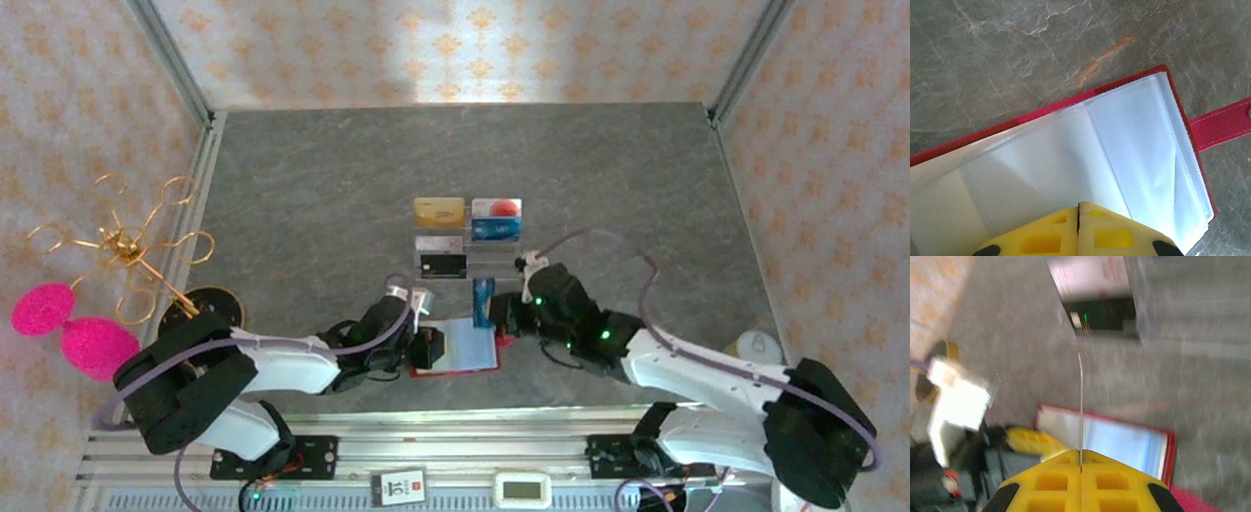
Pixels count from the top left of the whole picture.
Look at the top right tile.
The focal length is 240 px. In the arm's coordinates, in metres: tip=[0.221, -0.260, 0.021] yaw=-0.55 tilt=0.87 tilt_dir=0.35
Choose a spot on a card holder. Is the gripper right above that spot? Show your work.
Card holder: pixel (1143, 145)
Where the gripper would land: (1067, 212)
Error right in the image ≈ 0.040 m
Error up in the image ≈ 0.030 m
Image right, in the arm's axes = (cos(yaw), sin(yaw)) = (cos(-0.55), sin(-0.55)) = (0.853, -0.523)
Image up, in the arm's axes = (-sin(yaw), cos(yaw)) = (0.523, 0.853)
Move = error right × image right + error up × image up = 0.040 × (0.853, -0.523) + 0.030 × (0.523, 0.853) = (0.050, 0.005) m
Goal = tip + move = (0.221, -0.260) + (0.050, 0.005) = (0.271, -0.255) m
Length of the move = √(0.050² + 0.005²) = 0.050 m
Lined up (within 0.02 m)? 0.050 ≥ 0.02, so no
